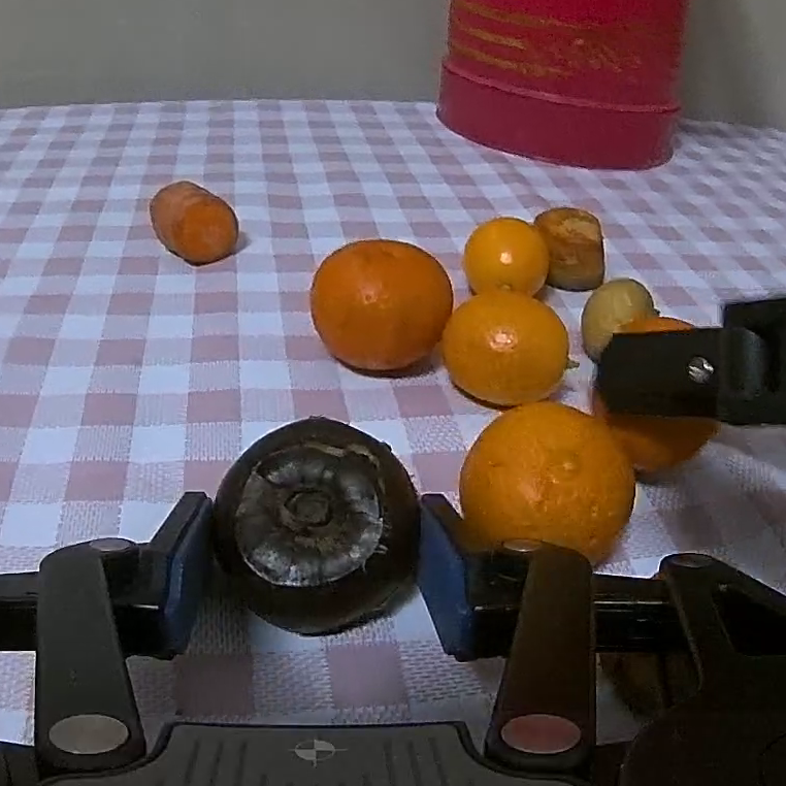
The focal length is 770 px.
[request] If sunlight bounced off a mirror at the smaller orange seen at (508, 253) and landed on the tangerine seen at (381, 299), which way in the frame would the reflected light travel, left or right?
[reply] left
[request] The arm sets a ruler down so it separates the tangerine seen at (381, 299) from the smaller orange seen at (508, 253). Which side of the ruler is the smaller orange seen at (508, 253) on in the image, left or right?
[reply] right
